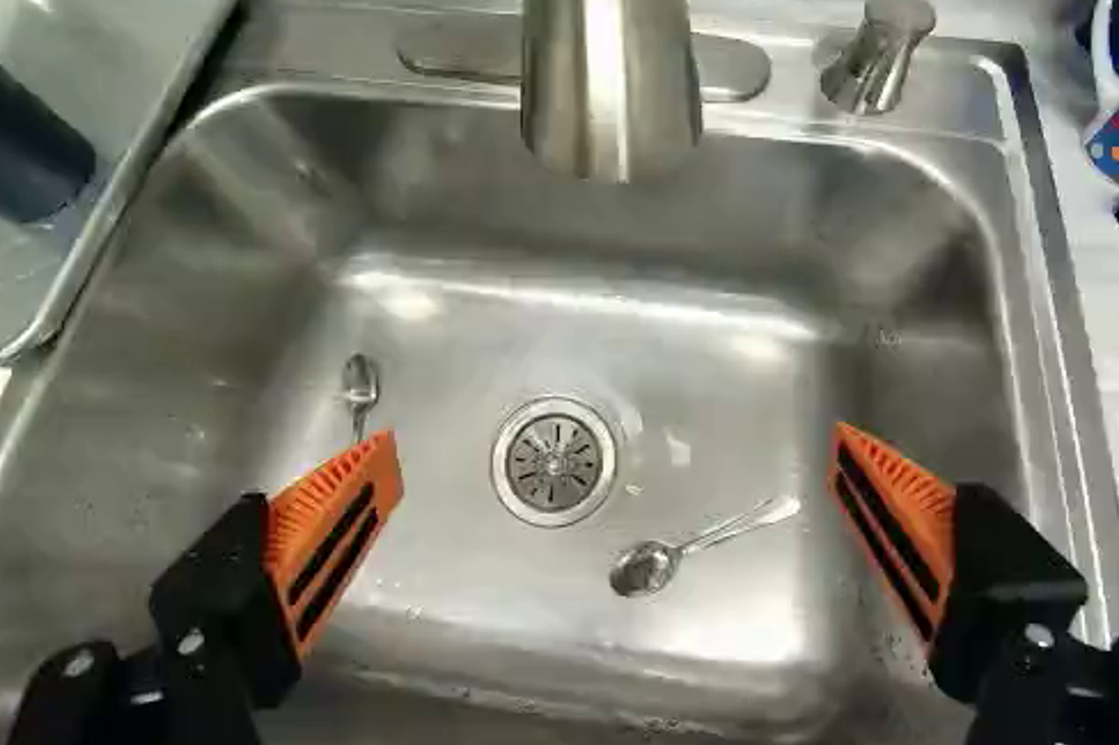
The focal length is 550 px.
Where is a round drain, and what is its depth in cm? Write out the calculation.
Pixel: (556, 443)
Edge pixels: (553, 397), (553, 526)
Span in pixels = 526 - 397 = 129 px
Real span ≈ 11.2 cm
Distance from the camera = focal length · real span / span in pixels = 550 · 11.2 / 129 = 47.8 cm
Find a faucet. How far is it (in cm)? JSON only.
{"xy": [613, 92], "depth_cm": 14.0}
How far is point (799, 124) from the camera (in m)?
0.37
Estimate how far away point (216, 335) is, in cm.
42.4
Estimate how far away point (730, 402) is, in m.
0.51
